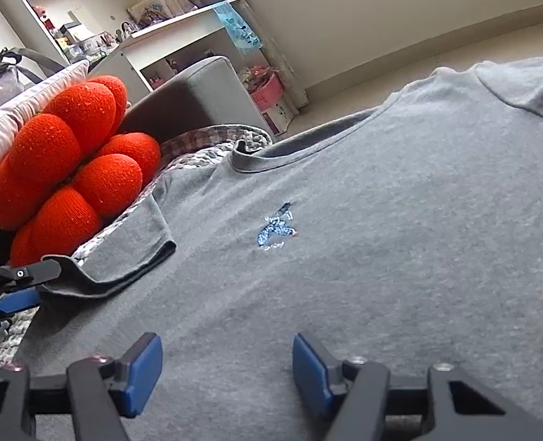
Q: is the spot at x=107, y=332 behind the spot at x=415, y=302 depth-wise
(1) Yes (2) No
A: 1
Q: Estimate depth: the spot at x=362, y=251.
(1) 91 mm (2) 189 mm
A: 2
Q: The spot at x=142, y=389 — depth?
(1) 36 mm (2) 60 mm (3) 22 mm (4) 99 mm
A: 4
